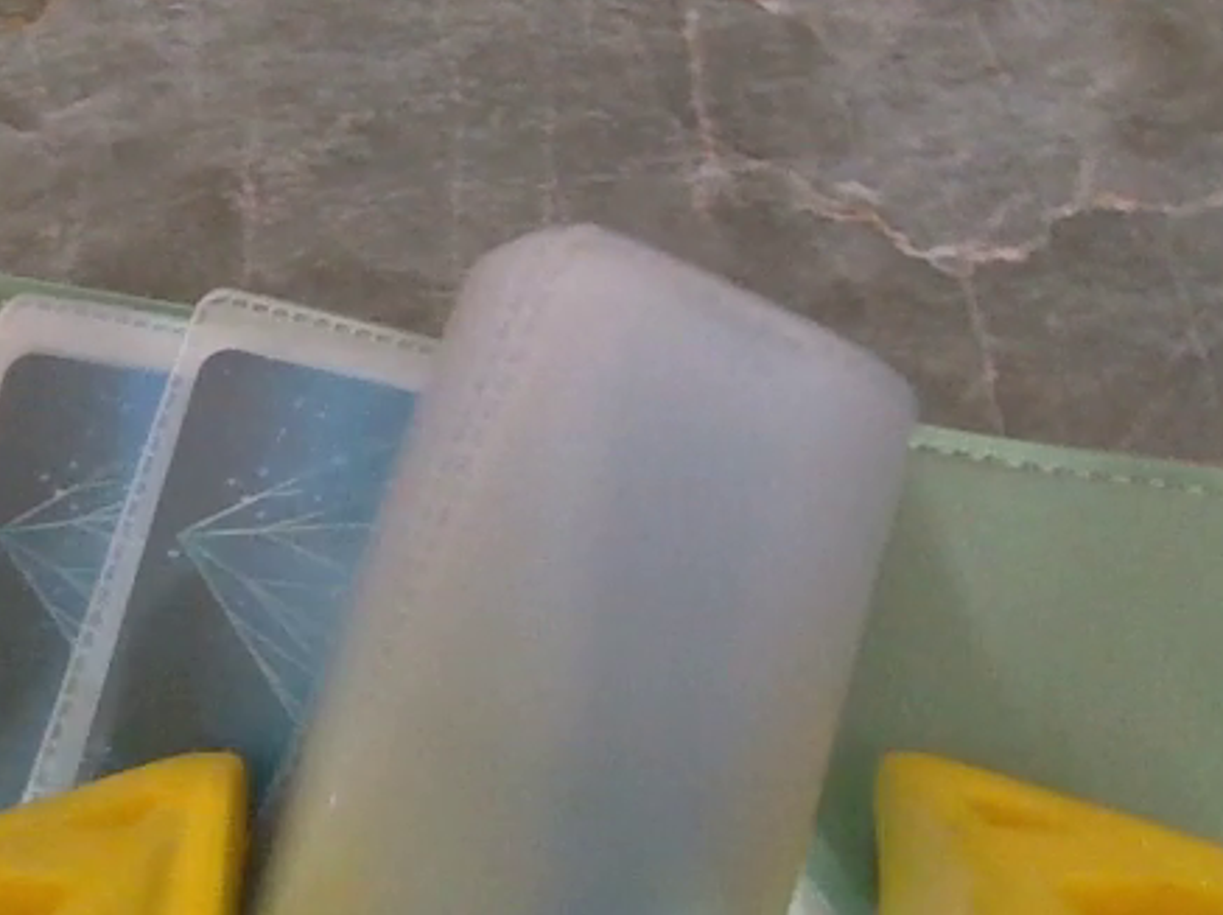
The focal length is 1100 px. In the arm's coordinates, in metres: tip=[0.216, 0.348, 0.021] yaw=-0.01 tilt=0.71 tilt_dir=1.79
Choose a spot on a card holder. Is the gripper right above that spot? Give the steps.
Card holder: pixel (1165, 636)
Spot straight below the gripper: (564, 813)
Error right in the picture ≈ 0.052 m
Error up in the picture ≈ 0.015 m
Picture right, in the arm's axes = (cos(yaw), sin(yaw)) = (cos(-0.01), sin(-0.01)) = (1.000, -0.010)
Picture up, in the arm's axes = (-sin(yaw), cos(yaw)) = (0.010, 1.000)
Move = error right · picture right + error up · picture up = 0.052 · (1.000, -0.010) + 0.015 · (0.010, 1.000) = (0.052, 0.014) m
Goal = tip + move = (0.216, 0.348) + (0.052, 0.014) = (0.268, 0.362) m
Distance to move = √(0.052² + 0.014²) = 0.054 m
Lined up (within 0.02 m)? 0.054 ≥ 0.02, so no
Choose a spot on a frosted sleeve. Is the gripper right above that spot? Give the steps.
Frosted sleeve: pixel (605, 636)
Spot straight below the gripper: (564, 813)
Error right in the picture ≈ 0.006 m
Error up in the picture ≈ 0.015 m
Picture right, in the arm's axes = (cos(yaw), sin(yaw)) = (cos(-0.01), sin(-0.01)) = (1.000, -0.010)
Picture up, in the arm's axes = (-sin(yaw), cos(yaw)) = (0.010, 1.000)
Move = error right · picture right + error up · picture up = 0.006 · (1.000, -0.010) + 0.015 · (0.010, 1.000) = (0.006, 0.015) m
Goal = tip + move = (0.216, 0.348) + (0.006, 0.015) = (0.222, 0.363) m
Distance to move = √(0.006² + 0.015²) = 0.016 m
Lined up (within 0.02 m)? 0.016 < 0.02, so yes
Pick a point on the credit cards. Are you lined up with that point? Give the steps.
Credit cards: pixel (76, 563)
Spot straight below the gripper: (564, 813)
Error right in the picture ≈ -0.053 m
Error up in the picture ≈ 0.022 m
Picture right, in the arm's axes = (cos(yaw), sin(yaw)) = (cos(-0.01), sin(-0.01)) = (1.000, -0.010)
Picture up, in the arm's axes = (-sin(yaw), cos(yaw)) = (0.010, 1.000)
Move = error right · picture right + error up · picture up = -0.053 · (1.000, -0.010) + 0.022 · (0.010, 1.000) = (-0.053, 0.023) m
Goal = tip + move = (0.216, 0.348) + (-0.053, 0.023) = (0.163, 0.371) m
Distance to move = √((-0.053)² + 0.023²) = 0.058 m
Lined up (within 0.02 m)? 0.058 ≥ 0.02, so no
